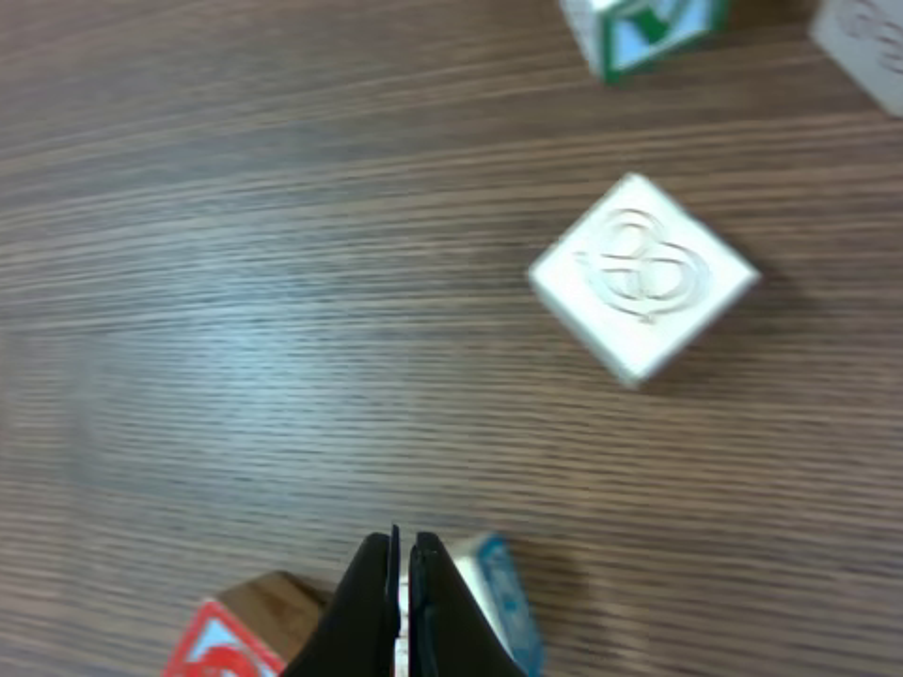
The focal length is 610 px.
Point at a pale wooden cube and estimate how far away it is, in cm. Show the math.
Pixel: (640, 275)
Edge pixels: (581, 218), (697, 333)
Size in pixels = sqrt((697 - 581)^2 + (333 - 218)^2) = 163 px
Real size: about 3.1 cm
Distance from the camera = focal length * real size / size in pixels = 610 * 3.1 / 163 = 11.6 cm
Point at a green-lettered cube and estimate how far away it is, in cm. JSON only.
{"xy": [631, 31], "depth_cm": 13.9}
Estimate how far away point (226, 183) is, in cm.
19.3
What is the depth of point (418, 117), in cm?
17.3
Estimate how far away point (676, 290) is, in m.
0.115
